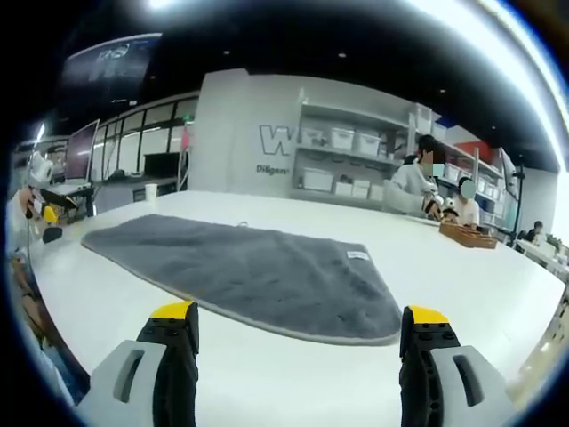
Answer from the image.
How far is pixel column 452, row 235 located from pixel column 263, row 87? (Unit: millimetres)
3026 mm
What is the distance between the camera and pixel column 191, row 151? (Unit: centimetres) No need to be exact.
245 cm
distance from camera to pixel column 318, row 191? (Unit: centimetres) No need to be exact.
235 cm
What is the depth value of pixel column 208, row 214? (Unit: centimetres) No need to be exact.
64 cm
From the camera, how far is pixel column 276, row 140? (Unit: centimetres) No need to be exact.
265 cm
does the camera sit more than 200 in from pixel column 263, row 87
No
